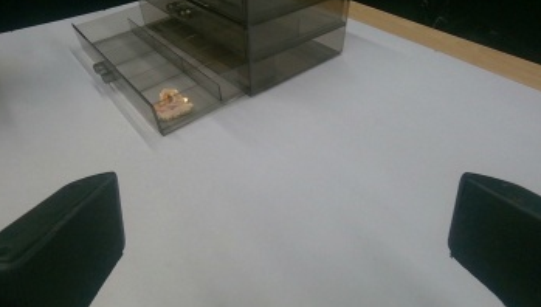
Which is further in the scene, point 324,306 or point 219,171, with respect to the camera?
point 219,171

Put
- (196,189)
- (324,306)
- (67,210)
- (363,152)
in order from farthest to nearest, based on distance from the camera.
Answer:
(363,152) > (196,189) > (324,306) > (67,210)

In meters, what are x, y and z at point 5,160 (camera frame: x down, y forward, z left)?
(0.006, 0.259, 0.216)

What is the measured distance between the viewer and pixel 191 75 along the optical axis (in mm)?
353

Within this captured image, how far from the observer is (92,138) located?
0.28 metres

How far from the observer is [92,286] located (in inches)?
2.76

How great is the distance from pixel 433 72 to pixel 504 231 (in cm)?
32.6

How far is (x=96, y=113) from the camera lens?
0.31m

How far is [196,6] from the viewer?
33.0 cm

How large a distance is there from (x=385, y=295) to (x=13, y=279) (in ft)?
0.58

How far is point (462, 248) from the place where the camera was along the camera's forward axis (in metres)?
0.09

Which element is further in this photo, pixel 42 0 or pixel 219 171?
pixel 42 0

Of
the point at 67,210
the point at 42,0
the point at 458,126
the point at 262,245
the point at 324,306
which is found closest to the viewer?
the point at 67,210

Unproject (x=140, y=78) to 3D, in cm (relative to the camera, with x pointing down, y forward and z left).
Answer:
(-8.0, 35.2, 13.9)

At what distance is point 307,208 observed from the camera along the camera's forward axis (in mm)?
227

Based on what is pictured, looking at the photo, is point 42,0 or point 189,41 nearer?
point 189,41

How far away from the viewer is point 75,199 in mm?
70

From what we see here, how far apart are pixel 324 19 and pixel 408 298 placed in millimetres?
263

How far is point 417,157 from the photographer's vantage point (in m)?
0.27

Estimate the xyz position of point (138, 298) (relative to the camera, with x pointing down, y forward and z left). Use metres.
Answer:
(0.080, 0.179, 0.073)

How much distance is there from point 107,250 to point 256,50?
25.3cm

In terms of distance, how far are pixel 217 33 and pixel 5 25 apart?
0.42 metres

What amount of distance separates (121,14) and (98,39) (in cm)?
5.8
